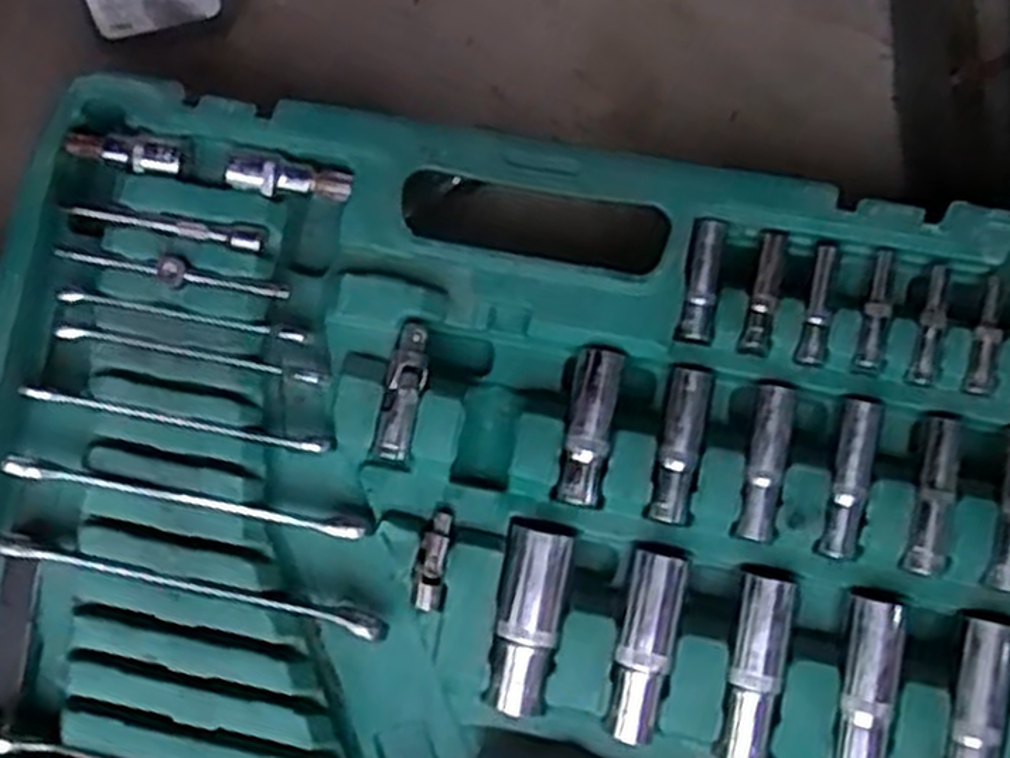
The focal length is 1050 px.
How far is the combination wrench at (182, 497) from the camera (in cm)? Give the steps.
Edges: (0, 465), (368, 532)
True size across the line of sight ~ 16.7 cm
Size in pixels = sqrt((368 - 0)**2 + (532 - 465)**2) = 374 px
Depth = focal length * true size / size in pixels = 1050 * 16.7 / 374 = 46.9 cm
